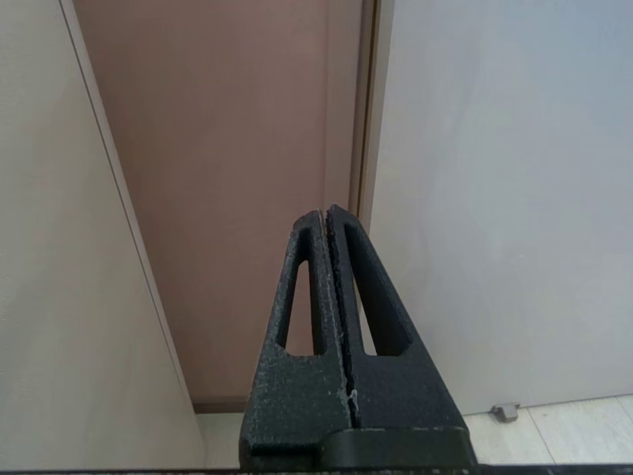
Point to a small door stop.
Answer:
[504,411]

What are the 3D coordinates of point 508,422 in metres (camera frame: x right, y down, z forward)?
(0.360, 0.349, 0.823)

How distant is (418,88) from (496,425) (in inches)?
26.30

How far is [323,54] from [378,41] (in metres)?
0.081

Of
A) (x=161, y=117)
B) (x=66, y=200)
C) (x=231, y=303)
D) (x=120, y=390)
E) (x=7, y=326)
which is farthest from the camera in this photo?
(x=231, y=303)

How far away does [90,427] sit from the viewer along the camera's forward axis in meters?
0.351

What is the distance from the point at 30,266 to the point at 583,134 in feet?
1.865

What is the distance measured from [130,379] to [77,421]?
12.2 cm

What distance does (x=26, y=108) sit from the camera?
0.959 feet

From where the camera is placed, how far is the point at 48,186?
0.314 metres

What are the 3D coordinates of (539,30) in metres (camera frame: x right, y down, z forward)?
(0.218, -0.204, 0.437)

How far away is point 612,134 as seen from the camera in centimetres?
51.2

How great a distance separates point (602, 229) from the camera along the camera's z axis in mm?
595

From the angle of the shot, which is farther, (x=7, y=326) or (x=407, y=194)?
(x=407, y=194)

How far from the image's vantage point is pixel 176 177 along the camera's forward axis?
561mm

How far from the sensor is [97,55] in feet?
1.529

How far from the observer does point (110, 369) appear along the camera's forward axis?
399mm

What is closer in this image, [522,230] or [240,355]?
[522,230]
